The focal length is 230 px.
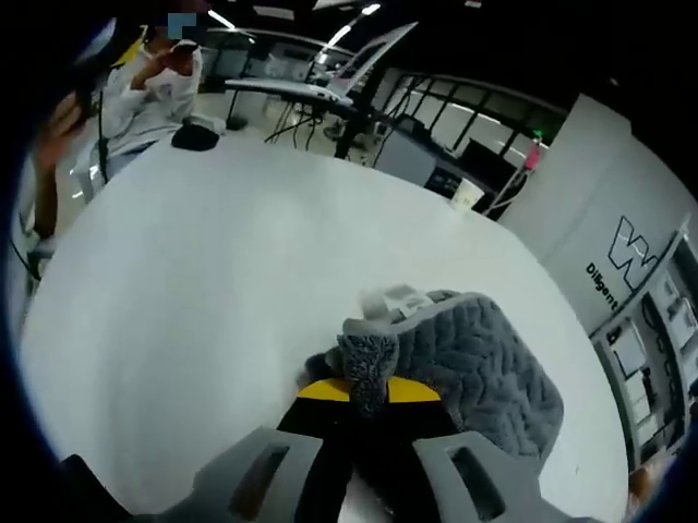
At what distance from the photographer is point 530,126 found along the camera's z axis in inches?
91.55

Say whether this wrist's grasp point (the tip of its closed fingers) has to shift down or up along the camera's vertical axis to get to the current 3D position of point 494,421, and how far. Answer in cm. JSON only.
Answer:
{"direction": "down", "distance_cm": 4.3}

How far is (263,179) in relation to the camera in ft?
0.921

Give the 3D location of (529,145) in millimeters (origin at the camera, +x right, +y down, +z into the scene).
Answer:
(2505, -1919, 2417)

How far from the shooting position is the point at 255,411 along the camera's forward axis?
0.105m

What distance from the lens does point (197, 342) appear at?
115 millimetres

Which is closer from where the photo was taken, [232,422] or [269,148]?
[232,422]

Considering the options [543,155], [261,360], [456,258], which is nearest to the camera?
[261,360]

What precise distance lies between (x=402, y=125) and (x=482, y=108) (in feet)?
6.395

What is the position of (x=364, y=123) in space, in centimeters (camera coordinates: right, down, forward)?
(0.3, -41.5, 54.9)

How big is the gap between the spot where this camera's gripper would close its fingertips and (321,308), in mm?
73

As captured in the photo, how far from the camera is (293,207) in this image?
0.260 metres

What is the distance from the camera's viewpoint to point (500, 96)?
8.665 ft

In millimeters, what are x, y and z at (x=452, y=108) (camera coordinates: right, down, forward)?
(1811, -3364, 3599)

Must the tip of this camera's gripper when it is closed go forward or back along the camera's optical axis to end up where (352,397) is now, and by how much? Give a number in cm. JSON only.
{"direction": "back", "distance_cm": 4.8}

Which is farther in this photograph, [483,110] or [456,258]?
[483,110]

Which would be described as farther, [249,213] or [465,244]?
[465,244]

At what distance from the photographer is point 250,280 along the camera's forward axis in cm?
16.7

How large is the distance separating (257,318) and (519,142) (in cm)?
403.6

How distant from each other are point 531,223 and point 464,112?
296.2 cm

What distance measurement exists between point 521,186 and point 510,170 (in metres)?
0.476

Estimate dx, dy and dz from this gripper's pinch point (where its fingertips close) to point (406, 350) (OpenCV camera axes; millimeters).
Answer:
(13, -10, -1)

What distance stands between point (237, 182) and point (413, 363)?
28.6cm

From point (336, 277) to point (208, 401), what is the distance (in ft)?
0.490

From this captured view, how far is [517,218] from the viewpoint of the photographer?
209.1 cm

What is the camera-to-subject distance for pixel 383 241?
0.290 m

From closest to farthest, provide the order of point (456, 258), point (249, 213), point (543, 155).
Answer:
point (249, 213)
point (456, 258)
point (543, 155)
